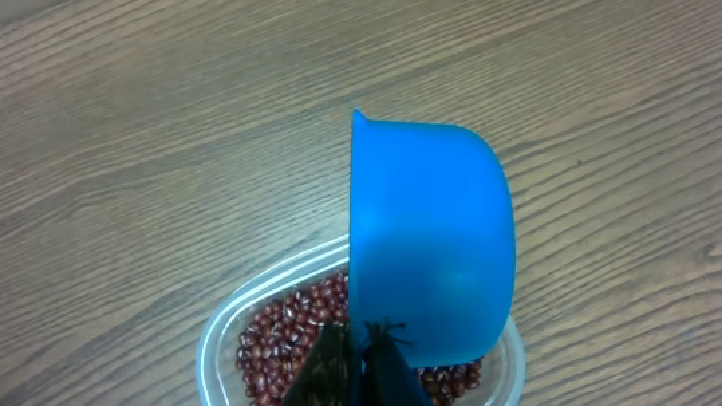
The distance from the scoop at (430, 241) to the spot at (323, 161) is 224 mm.
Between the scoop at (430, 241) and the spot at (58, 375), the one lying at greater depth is the spot at (58, 375).
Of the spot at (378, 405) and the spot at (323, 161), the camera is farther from the spot at (323, 161).
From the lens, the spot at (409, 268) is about 97 mm away.
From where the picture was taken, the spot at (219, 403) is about 217 mm away.
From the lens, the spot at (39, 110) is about 326 mm away.
